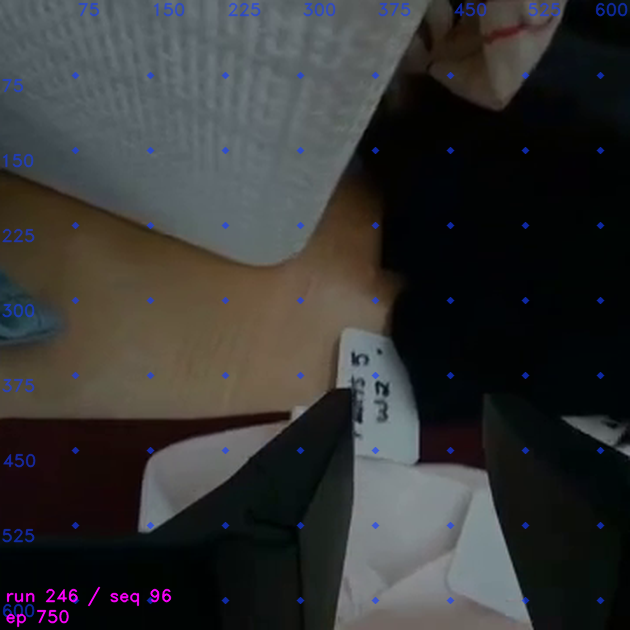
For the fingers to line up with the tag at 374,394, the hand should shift 0.9 cm left.
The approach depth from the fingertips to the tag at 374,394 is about 9.8 cm.
